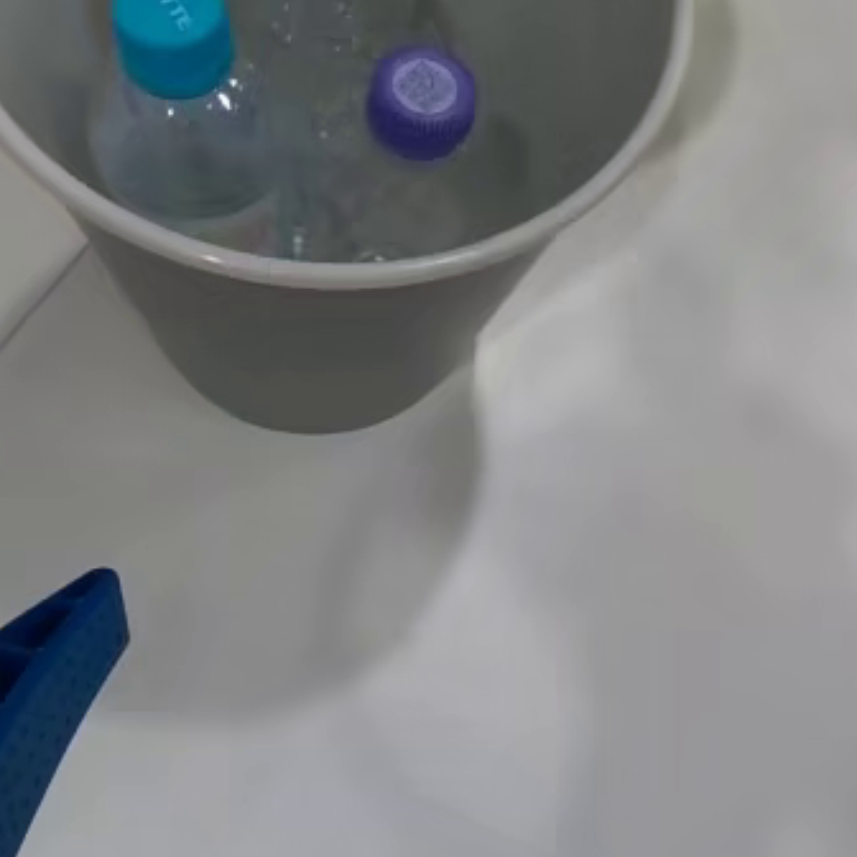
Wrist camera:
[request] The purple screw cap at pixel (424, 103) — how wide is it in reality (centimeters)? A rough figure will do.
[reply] Roughly 3 cm.
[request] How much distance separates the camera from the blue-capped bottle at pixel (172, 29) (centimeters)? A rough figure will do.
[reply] 27 cm from the camera.
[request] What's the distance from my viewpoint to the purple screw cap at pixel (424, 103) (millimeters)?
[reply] Estimated at 283 mm.
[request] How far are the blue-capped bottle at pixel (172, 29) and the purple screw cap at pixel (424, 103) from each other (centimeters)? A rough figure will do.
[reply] Just about 7 cm.
